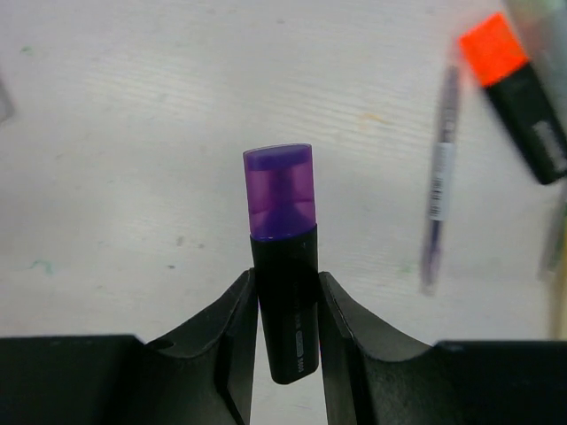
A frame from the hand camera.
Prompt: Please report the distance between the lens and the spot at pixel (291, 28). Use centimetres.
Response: 21.2 centimetres

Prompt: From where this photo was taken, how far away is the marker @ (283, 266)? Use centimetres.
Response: 13.1 centimetres

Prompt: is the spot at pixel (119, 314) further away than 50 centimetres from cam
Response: No

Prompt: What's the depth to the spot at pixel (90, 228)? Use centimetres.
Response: 24.6 centimetres

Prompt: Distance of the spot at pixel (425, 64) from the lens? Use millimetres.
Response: 211 millimetres

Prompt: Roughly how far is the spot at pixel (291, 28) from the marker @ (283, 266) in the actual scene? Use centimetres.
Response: 15.7 centimetres

